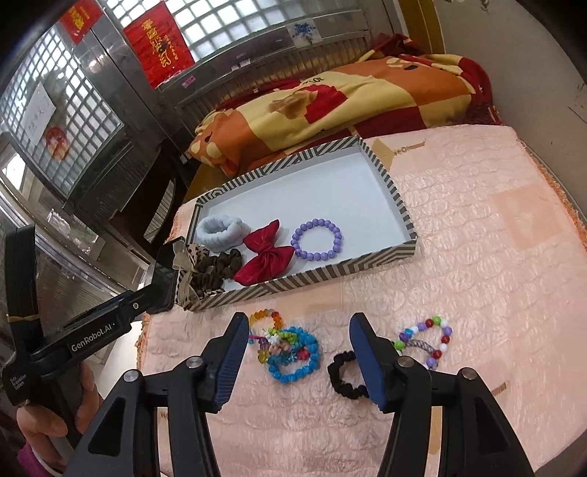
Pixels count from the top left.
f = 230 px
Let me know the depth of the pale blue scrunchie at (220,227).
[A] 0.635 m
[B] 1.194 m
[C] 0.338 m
C
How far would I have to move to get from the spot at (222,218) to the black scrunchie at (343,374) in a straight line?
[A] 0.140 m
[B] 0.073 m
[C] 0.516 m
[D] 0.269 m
D
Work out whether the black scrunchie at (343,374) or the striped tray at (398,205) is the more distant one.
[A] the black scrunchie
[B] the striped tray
B
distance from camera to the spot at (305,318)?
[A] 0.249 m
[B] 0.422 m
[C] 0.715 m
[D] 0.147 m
A
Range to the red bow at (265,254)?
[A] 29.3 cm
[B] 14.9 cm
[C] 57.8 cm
A
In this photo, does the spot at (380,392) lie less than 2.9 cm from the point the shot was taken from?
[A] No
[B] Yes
A
